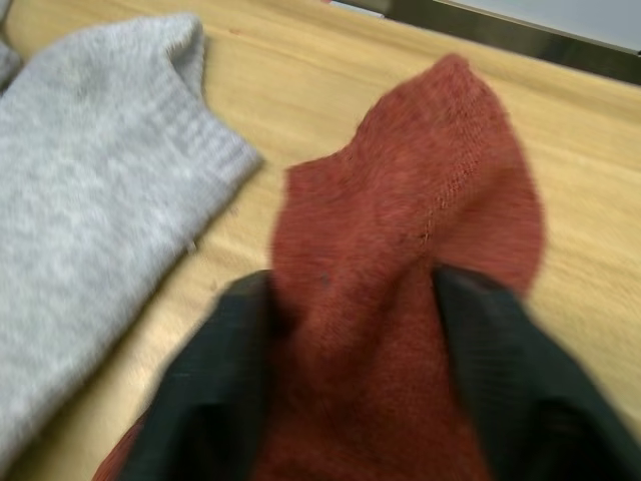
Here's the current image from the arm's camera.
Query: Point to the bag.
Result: not in this picture
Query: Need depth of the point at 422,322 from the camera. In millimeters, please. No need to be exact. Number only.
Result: 90
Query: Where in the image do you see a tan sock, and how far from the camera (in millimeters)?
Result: no tan sock visible
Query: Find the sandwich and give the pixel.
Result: can't see any sandwich
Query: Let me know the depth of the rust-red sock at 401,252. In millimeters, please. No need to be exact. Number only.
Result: 86
